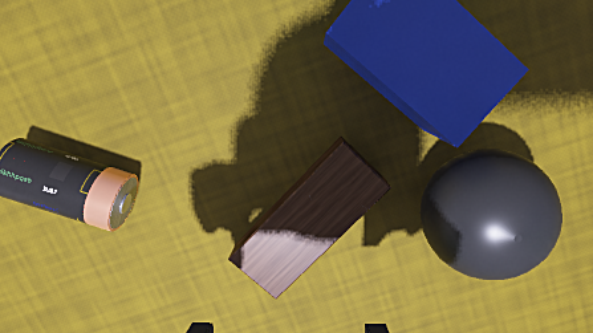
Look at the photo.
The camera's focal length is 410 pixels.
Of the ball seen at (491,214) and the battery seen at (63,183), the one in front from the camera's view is the ball.
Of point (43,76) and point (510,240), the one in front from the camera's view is point (510,240).
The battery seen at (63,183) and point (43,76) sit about 6.5 centimetres from each other.
